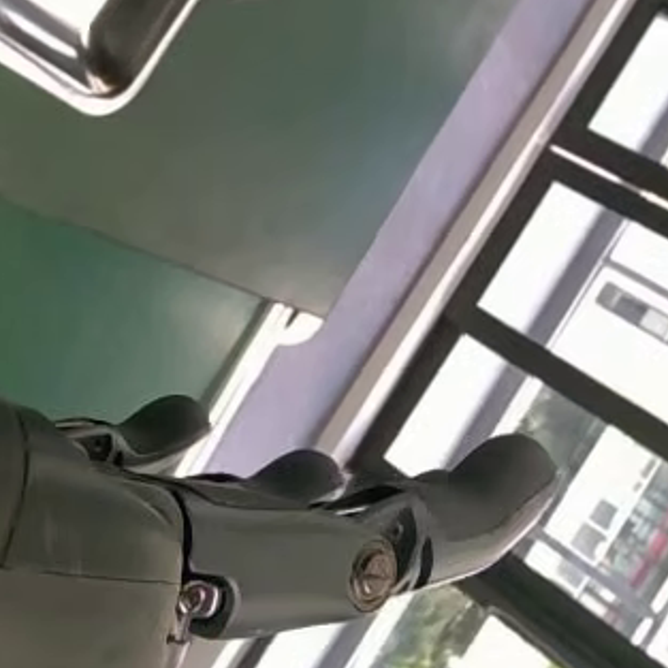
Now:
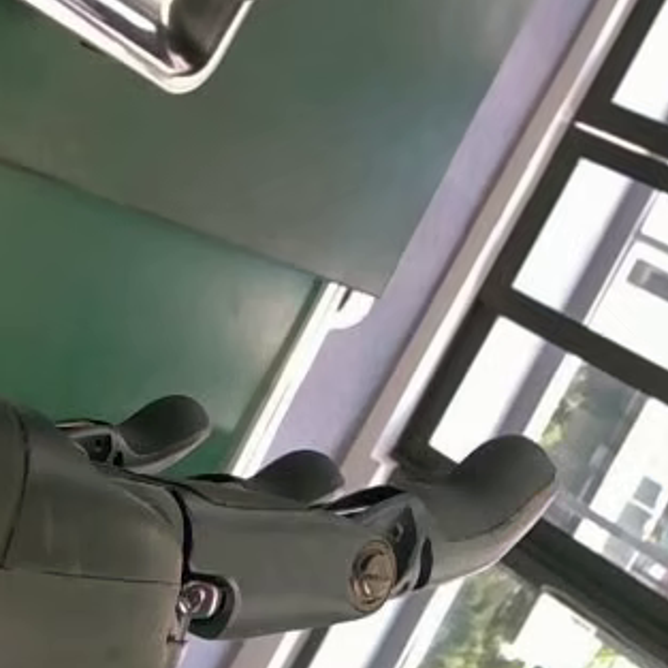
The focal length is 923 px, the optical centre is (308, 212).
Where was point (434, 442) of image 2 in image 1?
[389, 458]
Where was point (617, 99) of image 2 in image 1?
[594, 125]
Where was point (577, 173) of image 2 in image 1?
[549, 197]
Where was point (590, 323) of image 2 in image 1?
[552, 347]
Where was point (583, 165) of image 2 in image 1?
[556, 189]
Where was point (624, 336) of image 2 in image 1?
[585, 362]
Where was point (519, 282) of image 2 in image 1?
[485, 301]
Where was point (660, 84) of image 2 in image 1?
[637, 113]
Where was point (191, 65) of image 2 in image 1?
[111, 87]
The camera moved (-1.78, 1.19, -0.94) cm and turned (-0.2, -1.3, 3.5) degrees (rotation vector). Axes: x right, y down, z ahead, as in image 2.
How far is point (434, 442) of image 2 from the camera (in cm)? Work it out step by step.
Match in image 1: (389, 458)
Lens distortion: small
Corrected for the turn = (389, 458) rotated by (0.2, 1.3, -3.5) degrees = (425, 449)
Parallax in x = 425 − 434 = -9 px, too small to triangulate
Depth ≈ 255.0 cm
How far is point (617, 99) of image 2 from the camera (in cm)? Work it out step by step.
Match in image 1: (594, 125)
Lens distortion: small
Corrected for the turn = (594, 125) rotated by (0.2, 1.3, -3.5) degrees = (611, 103)
Parallax in x = 611 − 617 = -6 px, too small to triangulate
Depth ≈ 259.8 cm
